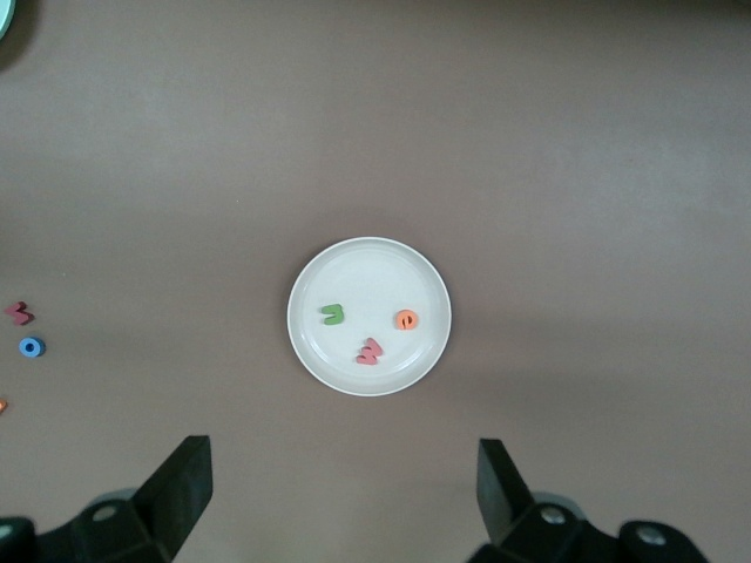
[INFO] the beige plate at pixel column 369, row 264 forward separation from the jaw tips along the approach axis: 39.9 centimeters
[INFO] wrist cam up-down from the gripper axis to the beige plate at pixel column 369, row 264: Up: 3.7 centimeters
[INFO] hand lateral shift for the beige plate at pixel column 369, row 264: Right: 0.3 centimeters
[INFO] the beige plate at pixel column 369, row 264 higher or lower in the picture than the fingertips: Higher
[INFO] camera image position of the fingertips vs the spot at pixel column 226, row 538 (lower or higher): Higher
